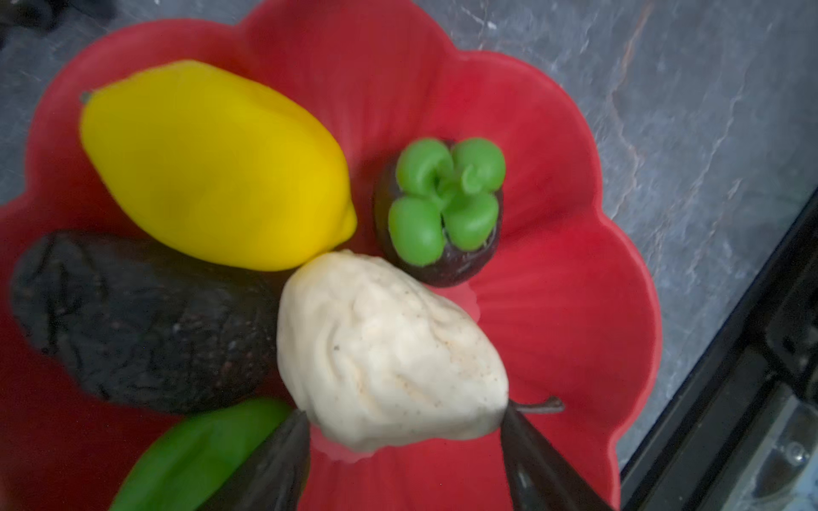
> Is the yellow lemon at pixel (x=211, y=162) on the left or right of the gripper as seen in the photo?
left
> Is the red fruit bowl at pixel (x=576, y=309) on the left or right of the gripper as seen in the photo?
right
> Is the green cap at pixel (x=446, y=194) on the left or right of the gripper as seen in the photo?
right
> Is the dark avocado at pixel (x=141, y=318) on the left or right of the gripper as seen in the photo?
left
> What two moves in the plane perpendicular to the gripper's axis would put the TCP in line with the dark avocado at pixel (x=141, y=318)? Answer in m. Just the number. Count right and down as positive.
(-0.082, -0.033)
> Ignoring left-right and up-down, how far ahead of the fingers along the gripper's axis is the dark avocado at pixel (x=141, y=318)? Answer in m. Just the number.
0.009
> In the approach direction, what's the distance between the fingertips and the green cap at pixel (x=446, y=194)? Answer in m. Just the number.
0.039
